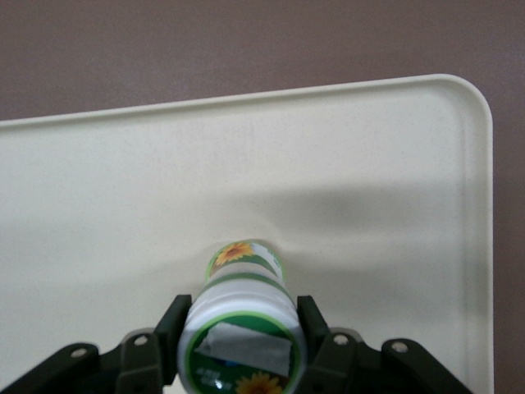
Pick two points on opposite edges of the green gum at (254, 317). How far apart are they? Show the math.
Real span ≈ 4.5 cm
Edge pixels: (187, 317), (298, 317)
Apparent span = 298 − 187 = 111 px
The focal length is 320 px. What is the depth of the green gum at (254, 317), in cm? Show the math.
Depth = focal length × real span ÷ apparent span = 320 × 4.5 ÷ 111 = 13.0 cm
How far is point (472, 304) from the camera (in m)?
0.219
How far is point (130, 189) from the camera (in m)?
0.213
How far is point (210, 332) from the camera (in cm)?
12.3
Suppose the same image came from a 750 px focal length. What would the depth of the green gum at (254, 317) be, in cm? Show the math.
Depth = focal length × real span ÷ apparent span = 750 × 4.5 ÷ 111 = 30.4 cm
